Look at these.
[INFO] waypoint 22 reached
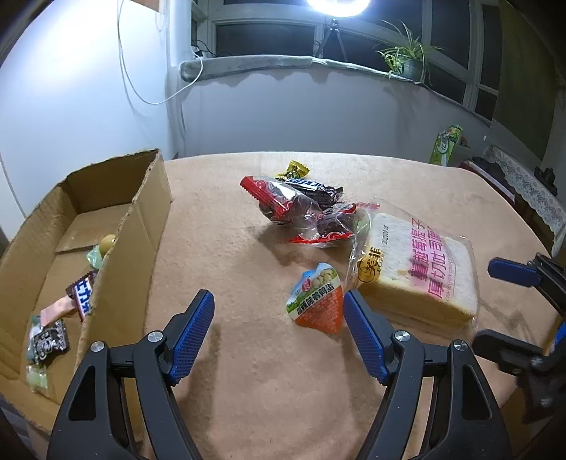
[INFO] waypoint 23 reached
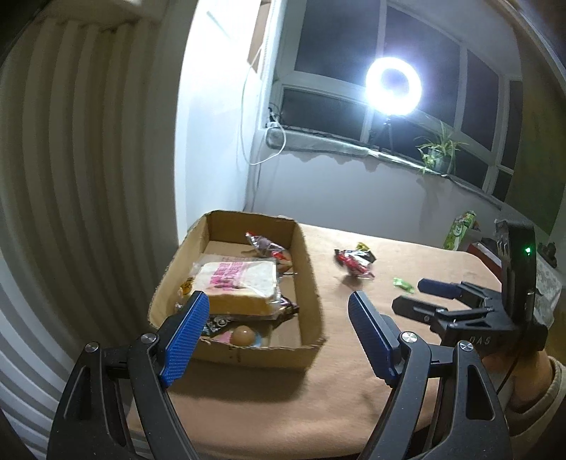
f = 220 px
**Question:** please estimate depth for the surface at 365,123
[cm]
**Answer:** 140.2

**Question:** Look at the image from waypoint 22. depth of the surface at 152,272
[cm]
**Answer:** 15.3

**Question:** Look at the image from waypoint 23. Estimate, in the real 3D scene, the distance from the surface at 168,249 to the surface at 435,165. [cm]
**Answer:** 104.8

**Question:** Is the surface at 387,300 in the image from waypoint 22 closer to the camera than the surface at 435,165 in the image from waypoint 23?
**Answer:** yes

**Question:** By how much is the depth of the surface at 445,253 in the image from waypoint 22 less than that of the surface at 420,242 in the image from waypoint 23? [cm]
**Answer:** 85.7

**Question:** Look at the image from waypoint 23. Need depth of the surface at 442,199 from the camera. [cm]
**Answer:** 87.0

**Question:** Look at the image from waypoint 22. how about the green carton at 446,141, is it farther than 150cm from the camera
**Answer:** no

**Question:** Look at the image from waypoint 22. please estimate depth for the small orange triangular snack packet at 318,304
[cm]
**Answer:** 12.6

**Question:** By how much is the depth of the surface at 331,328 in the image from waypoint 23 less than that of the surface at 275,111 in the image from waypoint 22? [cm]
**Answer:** 37.7

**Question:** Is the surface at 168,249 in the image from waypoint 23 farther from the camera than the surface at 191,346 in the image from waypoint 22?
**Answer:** yes

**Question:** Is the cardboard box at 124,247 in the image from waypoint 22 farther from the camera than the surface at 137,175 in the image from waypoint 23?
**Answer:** no

